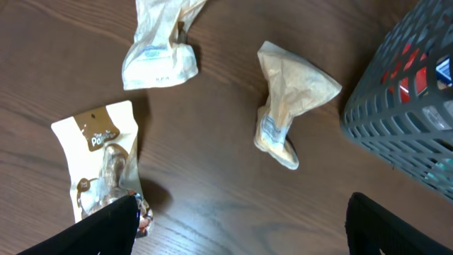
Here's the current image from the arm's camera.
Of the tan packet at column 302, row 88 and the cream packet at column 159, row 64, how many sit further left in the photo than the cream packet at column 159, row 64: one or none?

none

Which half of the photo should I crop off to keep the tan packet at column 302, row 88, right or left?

left

